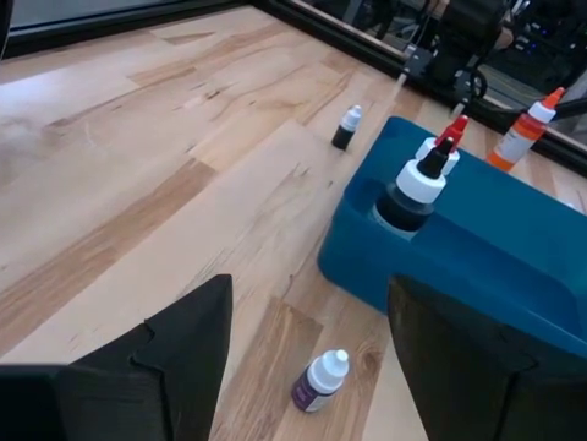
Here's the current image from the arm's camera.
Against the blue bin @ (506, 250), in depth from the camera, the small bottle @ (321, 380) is closer.
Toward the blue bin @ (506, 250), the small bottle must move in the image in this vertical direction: up.
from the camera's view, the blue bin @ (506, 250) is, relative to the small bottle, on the right.
